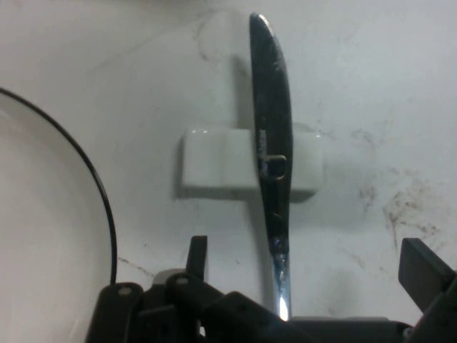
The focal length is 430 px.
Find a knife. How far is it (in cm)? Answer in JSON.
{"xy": [270, 106], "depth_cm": 20.9}
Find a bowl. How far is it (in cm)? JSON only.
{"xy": [42, 236], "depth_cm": 22.1}
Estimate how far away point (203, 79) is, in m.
0.235
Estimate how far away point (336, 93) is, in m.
0.235
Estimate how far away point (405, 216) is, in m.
0.229
